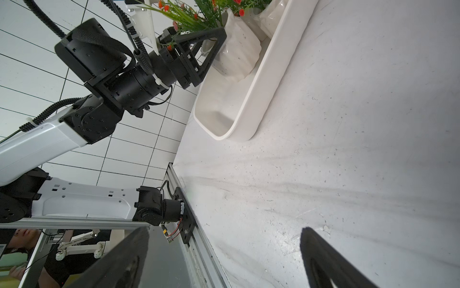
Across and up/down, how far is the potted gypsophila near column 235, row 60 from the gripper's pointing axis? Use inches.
It's 0.7 in to the right and 3.3 in up.
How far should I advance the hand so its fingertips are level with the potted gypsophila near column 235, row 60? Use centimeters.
Around 25.5 cm to go.
